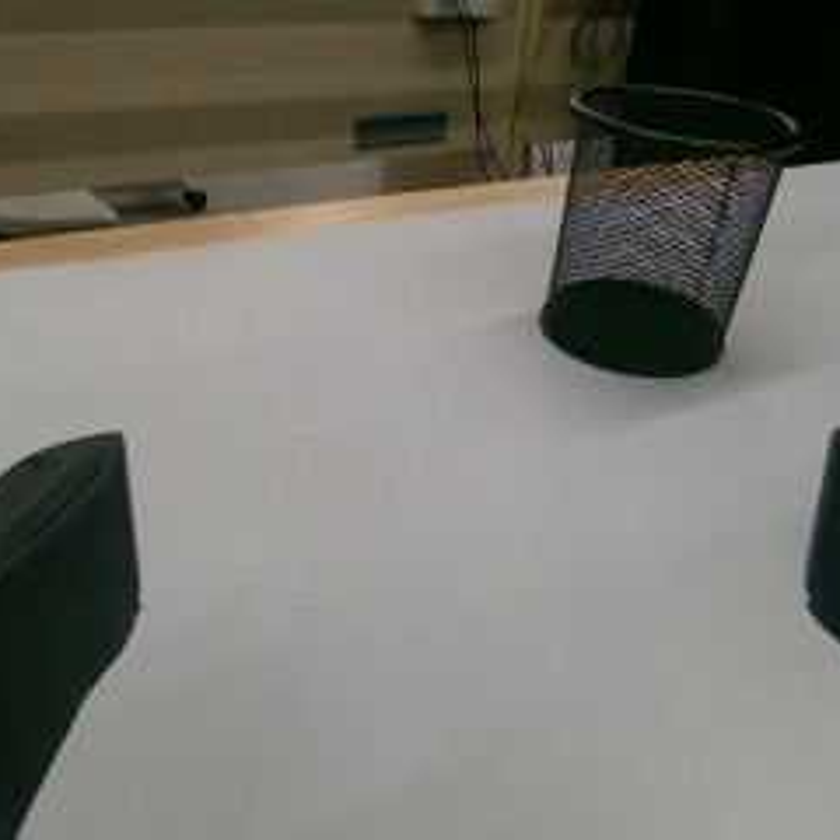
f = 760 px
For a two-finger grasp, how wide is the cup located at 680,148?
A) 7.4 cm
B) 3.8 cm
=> A
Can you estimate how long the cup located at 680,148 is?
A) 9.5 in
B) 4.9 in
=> B
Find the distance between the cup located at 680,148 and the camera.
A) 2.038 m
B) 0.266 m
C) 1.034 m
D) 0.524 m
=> B
